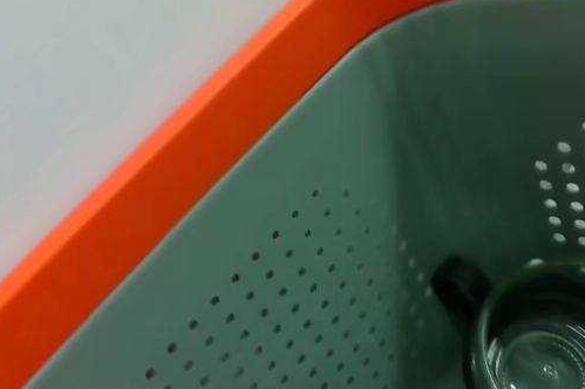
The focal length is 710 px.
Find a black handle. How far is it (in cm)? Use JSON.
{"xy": [461, 286], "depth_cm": 28.3}
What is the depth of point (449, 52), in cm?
23.5
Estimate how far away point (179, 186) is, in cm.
20.7
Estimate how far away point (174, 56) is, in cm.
21.1
